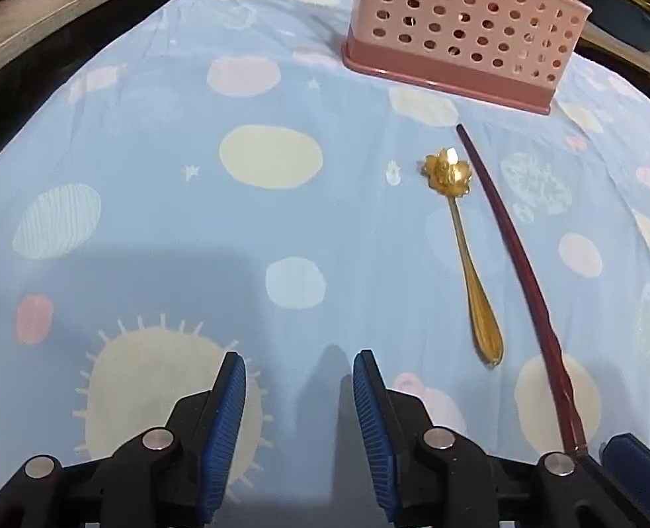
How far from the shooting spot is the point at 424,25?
246 mm

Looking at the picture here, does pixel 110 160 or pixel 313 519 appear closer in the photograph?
pixel 313 519

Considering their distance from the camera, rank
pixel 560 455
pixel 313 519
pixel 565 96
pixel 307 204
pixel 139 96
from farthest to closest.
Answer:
pixel 565 96
pixel 139 96
pixel 307 204
pixel 313 519
pixel 560 455

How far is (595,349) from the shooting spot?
0.505 ft

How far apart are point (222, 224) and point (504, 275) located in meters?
0.13

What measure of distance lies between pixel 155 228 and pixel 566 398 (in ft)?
0.61

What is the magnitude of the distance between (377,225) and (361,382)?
0.09 meters

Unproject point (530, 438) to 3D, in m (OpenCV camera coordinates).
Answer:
(0.077, 0.065, 0.128)

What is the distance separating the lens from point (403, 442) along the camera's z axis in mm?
80

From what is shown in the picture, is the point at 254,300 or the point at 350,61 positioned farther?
the point at 350,61

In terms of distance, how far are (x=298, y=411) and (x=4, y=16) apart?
0.45 meters

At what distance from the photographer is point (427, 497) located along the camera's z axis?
0.220 feet

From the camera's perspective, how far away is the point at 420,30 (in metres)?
0.25

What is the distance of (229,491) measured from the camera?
0.352 ft

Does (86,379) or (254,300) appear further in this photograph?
(254,300)

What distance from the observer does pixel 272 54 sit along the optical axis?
272mm

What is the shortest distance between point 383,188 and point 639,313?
15.8cm

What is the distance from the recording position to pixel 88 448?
105 mm

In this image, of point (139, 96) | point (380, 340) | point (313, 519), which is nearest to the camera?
point (313, 519)

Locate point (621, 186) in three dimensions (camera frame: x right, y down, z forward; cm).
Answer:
(22.3, -5.5, 24.1)

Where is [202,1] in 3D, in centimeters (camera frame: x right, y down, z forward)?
(-12.5, -27.7, 35.0)

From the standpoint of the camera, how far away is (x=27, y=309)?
130mm
